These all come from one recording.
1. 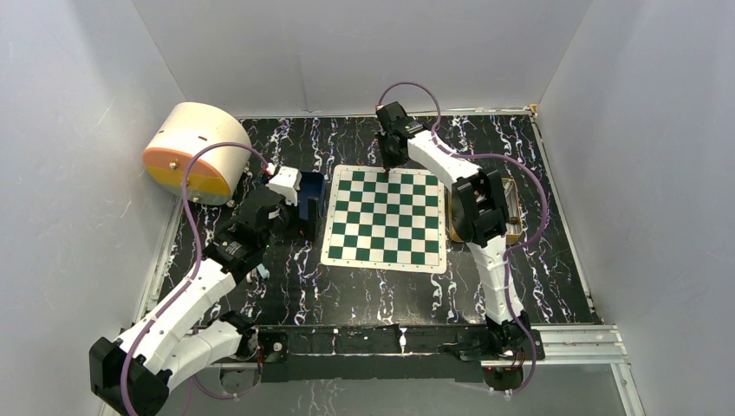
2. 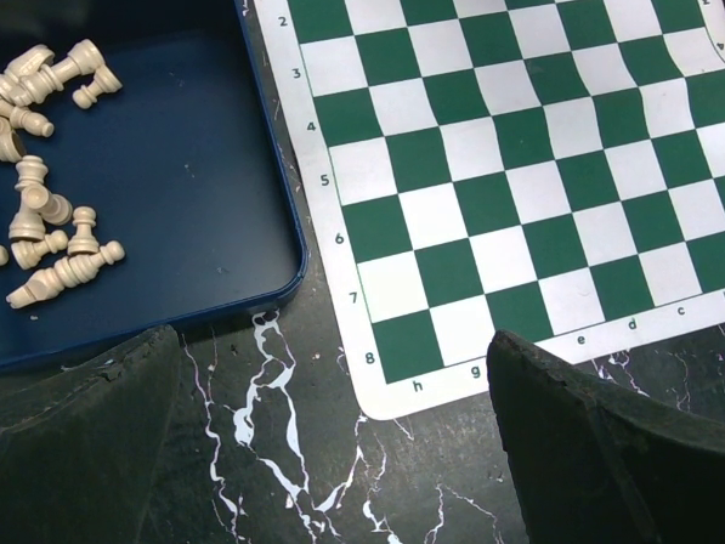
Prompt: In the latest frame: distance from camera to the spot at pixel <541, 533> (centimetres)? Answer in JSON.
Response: {"estimate_cm": 11.0}

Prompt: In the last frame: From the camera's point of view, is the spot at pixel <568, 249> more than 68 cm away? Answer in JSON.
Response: {"estimate": false}

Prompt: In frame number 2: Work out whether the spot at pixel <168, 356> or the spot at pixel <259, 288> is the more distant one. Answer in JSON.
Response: {"estimate": "spot at pixel <259, 288>"}

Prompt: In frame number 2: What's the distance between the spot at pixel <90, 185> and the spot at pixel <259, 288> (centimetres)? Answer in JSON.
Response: {"estimate_cm": 11.7}

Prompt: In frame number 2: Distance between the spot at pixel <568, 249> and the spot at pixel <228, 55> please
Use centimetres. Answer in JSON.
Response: {"estimate_cm": 25.0}

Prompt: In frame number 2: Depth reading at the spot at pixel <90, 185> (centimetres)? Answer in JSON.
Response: {"estimate_cm": 30.4}

